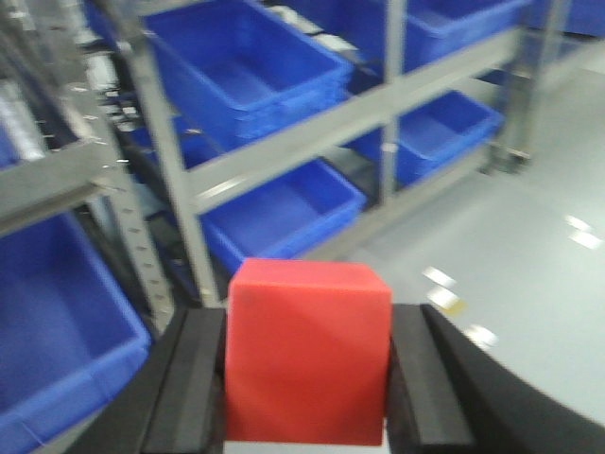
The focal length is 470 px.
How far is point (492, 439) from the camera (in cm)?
6.9
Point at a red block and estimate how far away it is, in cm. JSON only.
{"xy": [309, 322], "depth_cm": 9.6}
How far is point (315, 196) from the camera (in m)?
1.57
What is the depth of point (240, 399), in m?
0.10
